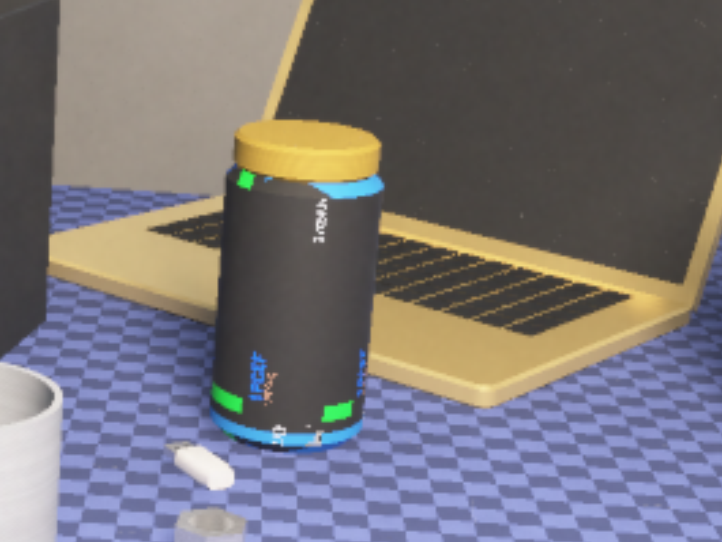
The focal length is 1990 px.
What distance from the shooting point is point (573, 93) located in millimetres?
1184

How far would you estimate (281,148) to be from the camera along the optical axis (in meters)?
0.84

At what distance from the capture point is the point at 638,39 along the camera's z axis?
117.2 cm

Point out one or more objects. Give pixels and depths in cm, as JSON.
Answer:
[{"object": "nut", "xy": [211, 537], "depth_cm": 74.6}, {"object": "laptop", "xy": [502, 145], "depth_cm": 120.0}]

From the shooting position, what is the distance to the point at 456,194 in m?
1.21

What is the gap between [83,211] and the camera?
125.3 centimetres

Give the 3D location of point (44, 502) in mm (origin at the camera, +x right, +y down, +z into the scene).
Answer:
(-108, 79, 674)

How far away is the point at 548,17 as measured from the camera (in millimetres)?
1205

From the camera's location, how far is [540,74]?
1.20m

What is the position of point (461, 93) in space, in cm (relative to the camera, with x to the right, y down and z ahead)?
(6.1, -10.8, 122.2)

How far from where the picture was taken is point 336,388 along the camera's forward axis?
0.87 meters
